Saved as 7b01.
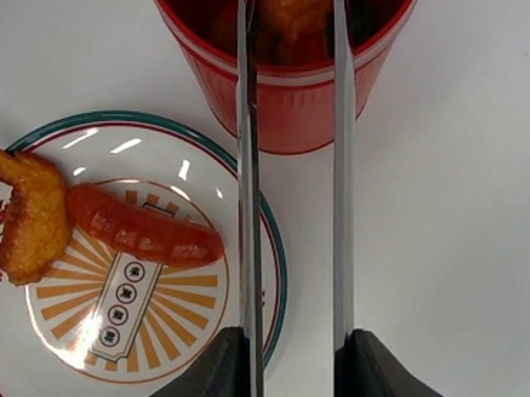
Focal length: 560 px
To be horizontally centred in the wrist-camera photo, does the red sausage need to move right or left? Right.
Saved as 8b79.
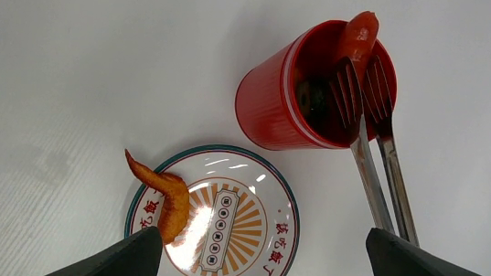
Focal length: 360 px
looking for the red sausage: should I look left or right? Right.
